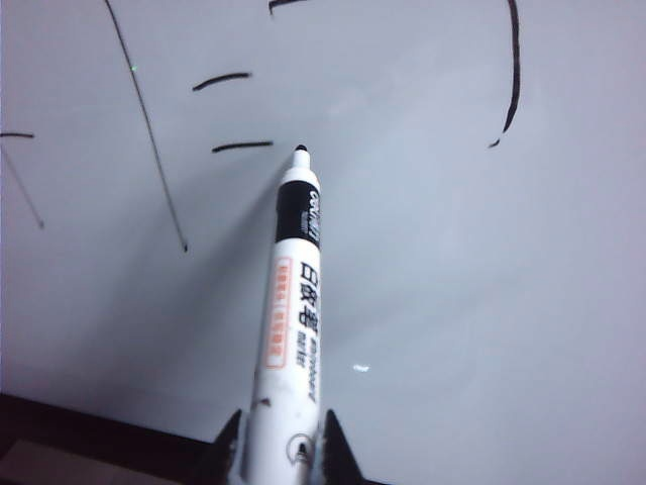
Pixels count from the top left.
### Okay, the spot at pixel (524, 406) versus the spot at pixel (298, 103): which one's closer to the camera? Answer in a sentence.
It looks like the spot at pixel (298, 103) is nearer.

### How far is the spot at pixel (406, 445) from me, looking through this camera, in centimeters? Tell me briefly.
32.1 cm from the camera.

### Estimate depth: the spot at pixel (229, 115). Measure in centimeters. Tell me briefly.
Maybe 18.9 cm.

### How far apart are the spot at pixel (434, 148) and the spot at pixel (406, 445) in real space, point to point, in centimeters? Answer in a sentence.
They're about 23.1 cm apart.

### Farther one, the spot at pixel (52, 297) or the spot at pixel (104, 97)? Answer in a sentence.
The spot at pixel (52, 297) is more distant.

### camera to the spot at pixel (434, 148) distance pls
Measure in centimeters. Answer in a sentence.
I'd estimate 17.4 cm.

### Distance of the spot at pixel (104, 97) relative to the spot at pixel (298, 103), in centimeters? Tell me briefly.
About 9.0 cm apart.

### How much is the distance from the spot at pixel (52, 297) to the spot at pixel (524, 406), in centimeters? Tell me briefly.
Best guess: 31.7 cm.

